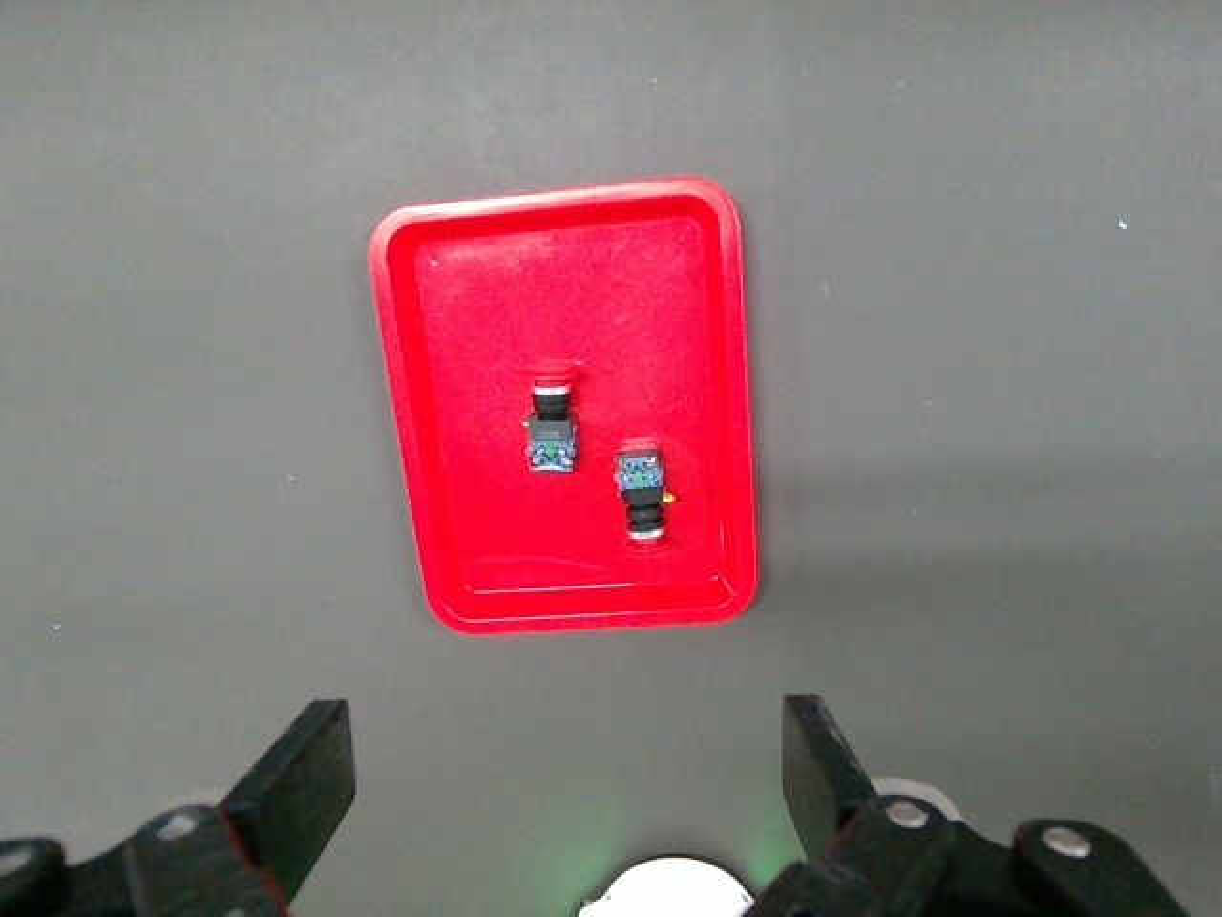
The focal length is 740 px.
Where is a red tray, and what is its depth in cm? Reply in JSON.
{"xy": [617, 277], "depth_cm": 54.8}
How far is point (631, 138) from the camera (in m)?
0.522
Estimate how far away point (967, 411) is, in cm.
55.3
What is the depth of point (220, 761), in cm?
68.9
